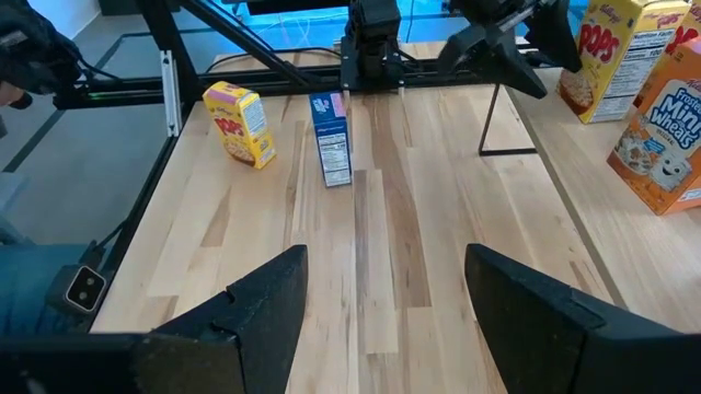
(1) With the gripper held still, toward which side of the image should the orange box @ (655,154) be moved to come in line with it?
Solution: left
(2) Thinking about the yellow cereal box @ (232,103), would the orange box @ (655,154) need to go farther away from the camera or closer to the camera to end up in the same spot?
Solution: farther
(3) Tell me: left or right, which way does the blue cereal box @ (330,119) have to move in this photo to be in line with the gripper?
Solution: right
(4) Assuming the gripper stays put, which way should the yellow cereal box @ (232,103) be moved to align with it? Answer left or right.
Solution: right
